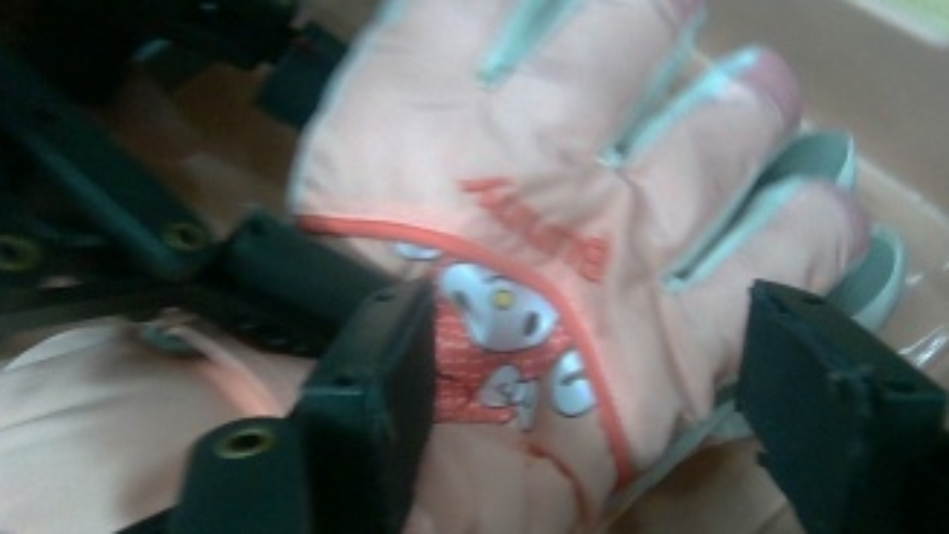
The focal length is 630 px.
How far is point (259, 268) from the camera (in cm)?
8.8
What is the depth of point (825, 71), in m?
0.20
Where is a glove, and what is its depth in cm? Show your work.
Location: (593, 198)
Edge pixels: (318, 118), (666, 450)
Apparent span = sqrt((666 - 318)^2 + (450 - 118)^2) = 481 px
True span: about 9.3 cm
Distance from the camera = focal length * true span / apparent span = 630 * 9.3 / 481 = 12.2 cm
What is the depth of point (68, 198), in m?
0.09
